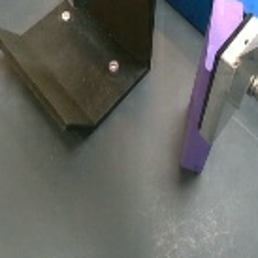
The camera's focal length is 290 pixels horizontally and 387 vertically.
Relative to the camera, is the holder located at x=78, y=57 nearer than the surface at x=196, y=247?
nope
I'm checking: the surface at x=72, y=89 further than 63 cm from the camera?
nope
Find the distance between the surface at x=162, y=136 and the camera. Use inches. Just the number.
10.7
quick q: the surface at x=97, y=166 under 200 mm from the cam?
nope
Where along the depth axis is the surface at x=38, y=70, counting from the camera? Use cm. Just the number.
27.0
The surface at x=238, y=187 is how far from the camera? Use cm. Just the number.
25.3
